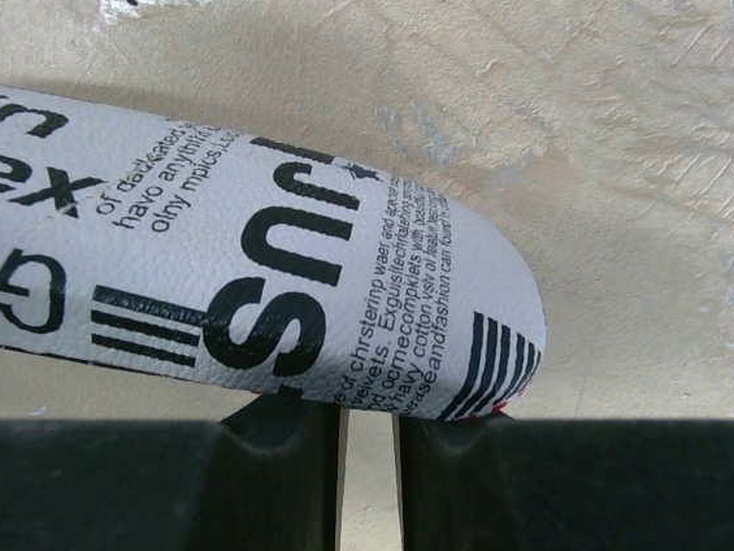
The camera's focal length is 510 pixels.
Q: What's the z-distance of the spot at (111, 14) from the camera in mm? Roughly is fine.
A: 127 mm.
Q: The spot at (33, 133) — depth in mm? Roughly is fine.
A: 83 mm.
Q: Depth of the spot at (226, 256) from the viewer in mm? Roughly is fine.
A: 72 mm.
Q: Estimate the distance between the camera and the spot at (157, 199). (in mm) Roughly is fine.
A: 76 mm.
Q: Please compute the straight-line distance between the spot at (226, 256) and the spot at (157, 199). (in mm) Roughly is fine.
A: 15 mm.
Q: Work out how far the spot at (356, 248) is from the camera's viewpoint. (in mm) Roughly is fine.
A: 80 mm.
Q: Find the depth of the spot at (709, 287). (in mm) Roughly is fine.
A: 154 mm.
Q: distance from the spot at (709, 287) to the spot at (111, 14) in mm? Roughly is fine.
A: 184 mm.
